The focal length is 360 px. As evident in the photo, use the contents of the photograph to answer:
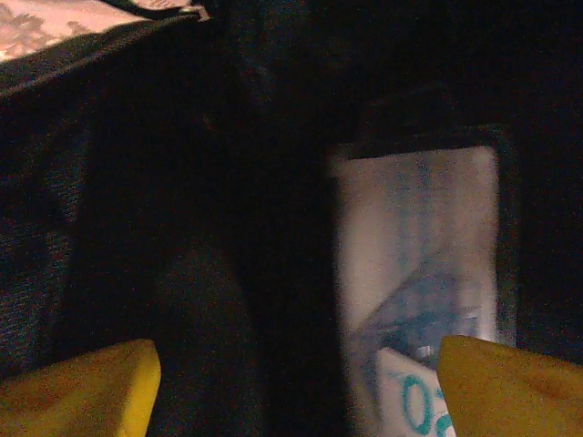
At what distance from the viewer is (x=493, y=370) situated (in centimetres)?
7.1

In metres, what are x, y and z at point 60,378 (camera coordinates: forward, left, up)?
(0.071, 0.047, -0.032)

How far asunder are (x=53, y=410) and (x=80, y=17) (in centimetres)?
38.2

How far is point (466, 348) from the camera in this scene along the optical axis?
0.08 m

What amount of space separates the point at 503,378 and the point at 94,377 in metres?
0.08

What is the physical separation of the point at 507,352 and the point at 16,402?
0.10 meters

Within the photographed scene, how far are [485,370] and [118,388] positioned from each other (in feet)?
0.25

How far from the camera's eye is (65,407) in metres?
0.06

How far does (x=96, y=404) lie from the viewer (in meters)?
0.07

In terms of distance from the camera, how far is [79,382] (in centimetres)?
6.9

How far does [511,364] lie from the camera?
7.2 cm

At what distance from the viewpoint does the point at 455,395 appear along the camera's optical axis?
0.280ft

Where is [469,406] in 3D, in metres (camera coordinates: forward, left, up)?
(0.079, -0.039, -0.042)

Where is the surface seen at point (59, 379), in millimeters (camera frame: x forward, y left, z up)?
(71, 47, -32)

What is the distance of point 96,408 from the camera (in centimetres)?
6.6

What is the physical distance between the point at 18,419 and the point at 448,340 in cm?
9.0

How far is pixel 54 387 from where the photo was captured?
7.0 centimetres

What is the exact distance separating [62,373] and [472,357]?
0.284 ft
